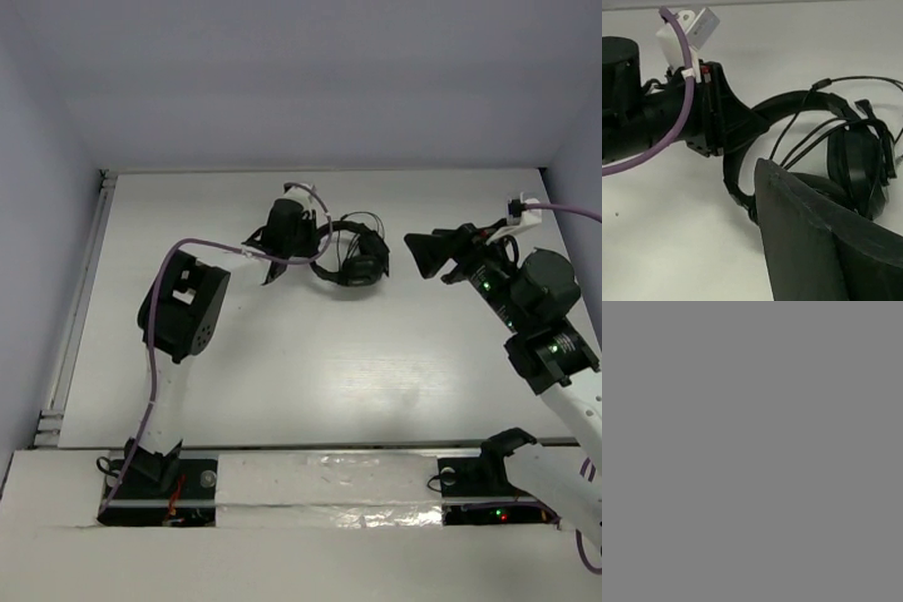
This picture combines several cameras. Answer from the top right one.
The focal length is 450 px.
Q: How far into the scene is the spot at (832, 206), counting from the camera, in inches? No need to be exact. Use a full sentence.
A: The camera sees the spot at (832, 206) at a depth of 4 inches.
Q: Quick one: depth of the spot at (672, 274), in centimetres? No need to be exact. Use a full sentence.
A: Along the camera's viewing axis, the spot at (672, 274) is 51 centimetres out.
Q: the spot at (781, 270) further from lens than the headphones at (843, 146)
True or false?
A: False
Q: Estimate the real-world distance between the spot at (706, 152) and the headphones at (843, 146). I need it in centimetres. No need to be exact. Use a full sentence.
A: The 3D distance between the spot at (706, 152) and the headphones at (843, 146) comes to 13 centimetres.
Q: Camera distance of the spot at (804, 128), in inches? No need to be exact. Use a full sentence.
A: In camera coordinates, the spot at (804, 128) has a depth of 22 inches.
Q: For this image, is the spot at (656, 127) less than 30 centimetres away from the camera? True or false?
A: False
